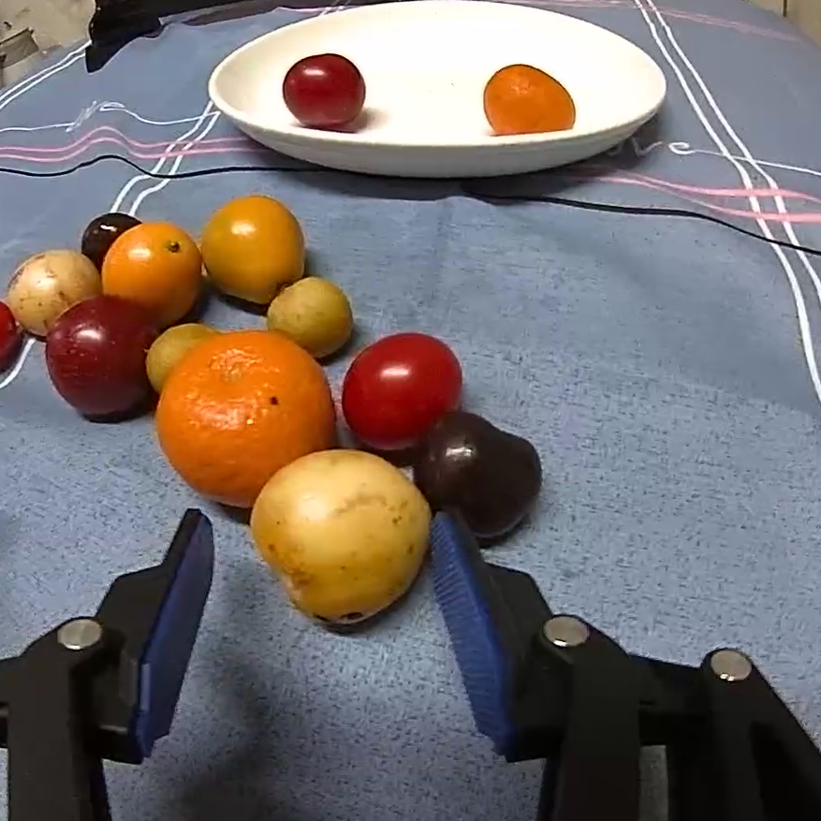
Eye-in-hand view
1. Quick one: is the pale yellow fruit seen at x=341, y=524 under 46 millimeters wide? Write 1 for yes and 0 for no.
1
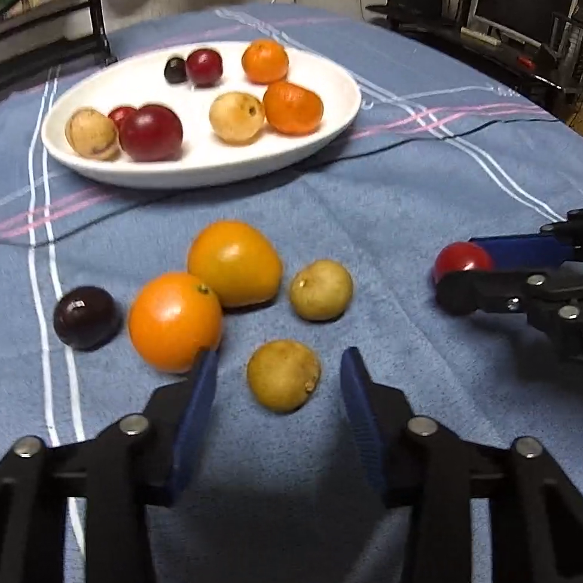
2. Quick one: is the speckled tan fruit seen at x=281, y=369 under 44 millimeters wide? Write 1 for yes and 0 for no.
1
